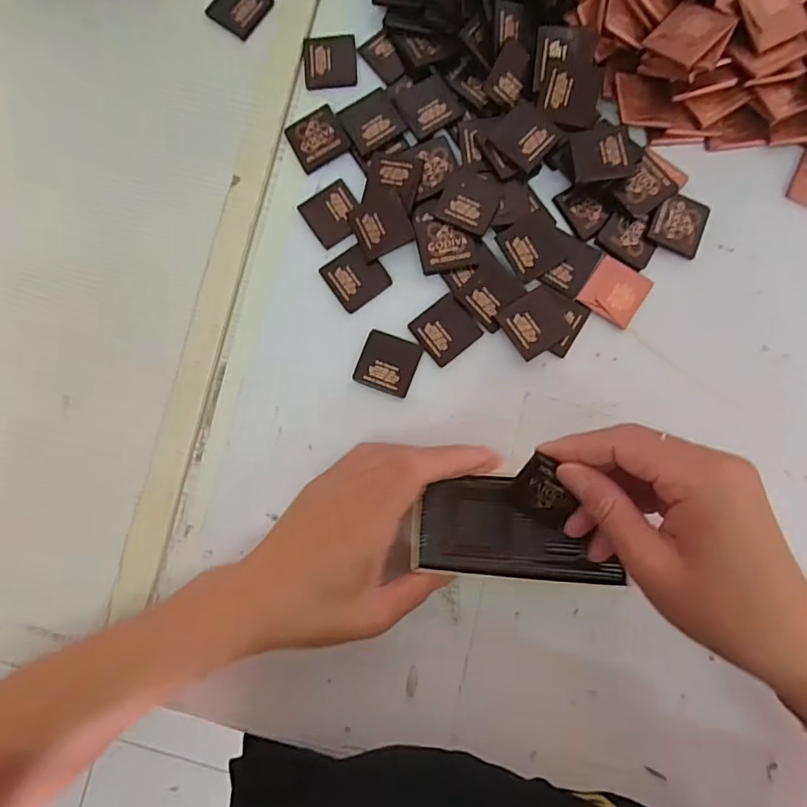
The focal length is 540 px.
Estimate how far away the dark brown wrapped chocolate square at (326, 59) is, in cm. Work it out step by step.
Edges: (329, 36), (329, 89)
True span ≈ 3.4 cm
Span in pixels = 89 - 36 = 53 px
Distance = focal length * true span / span in pixels = 540 * 3.4 / 53 = 34.6 cm
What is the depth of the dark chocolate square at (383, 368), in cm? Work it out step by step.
Edges: (360, 353), (414, 374)
True span ≈ 3.5 cm
Span in pixels = sqrt((414 - 360)^2 + (374 - 353)^2) = 58 px
Distance = focal length * true span / span in pixels = 540 * 3.5 / 58 = 32.6 cm
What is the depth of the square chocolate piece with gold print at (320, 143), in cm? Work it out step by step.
Edges: (294, 153), (340, 126)
True span ≈ 3.4 cm
Span in pixels = sqrt((340 - 294)^2 + (153 - 126)^2) = 53 px
Distance = focal length * true span / span in pixels = 540 * 3.4 / 53 = 34.6 cm
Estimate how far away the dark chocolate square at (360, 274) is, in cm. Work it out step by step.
Edges: (334, 295), (380, 262)
True span ≈ 3.5 cm
Span in pixels = sqrt((380 - 334)^2 + (295 - 262)^2) = 57 px
Distance = focal length * true span / span in pixels = 540 * 3.5 / 57 = 33.2 cm
